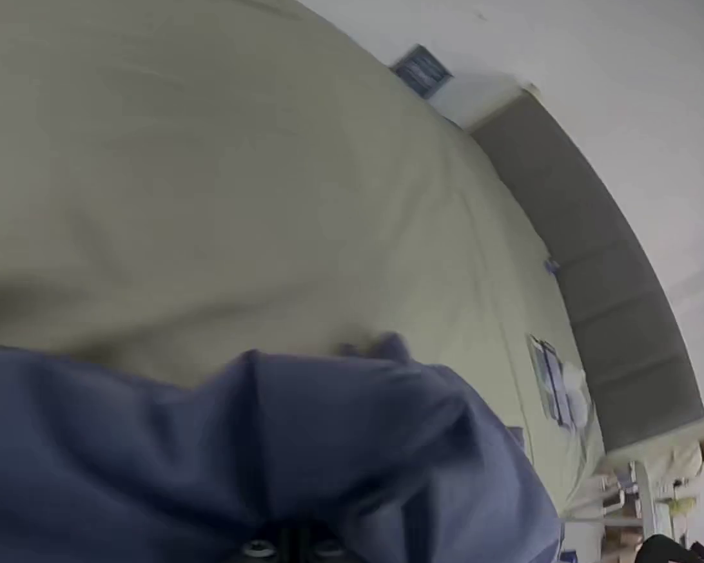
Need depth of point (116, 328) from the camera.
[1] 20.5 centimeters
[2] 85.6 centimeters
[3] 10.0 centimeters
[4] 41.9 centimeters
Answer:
[3]
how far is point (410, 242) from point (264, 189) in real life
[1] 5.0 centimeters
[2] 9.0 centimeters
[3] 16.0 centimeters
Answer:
[3]
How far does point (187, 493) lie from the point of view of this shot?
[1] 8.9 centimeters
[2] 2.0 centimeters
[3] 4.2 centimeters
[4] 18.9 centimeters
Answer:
[1]
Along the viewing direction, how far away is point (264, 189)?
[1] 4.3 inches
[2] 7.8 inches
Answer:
[2]
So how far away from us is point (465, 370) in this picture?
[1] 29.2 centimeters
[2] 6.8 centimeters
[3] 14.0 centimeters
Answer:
[1]
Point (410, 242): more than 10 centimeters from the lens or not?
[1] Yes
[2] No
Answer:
[1]
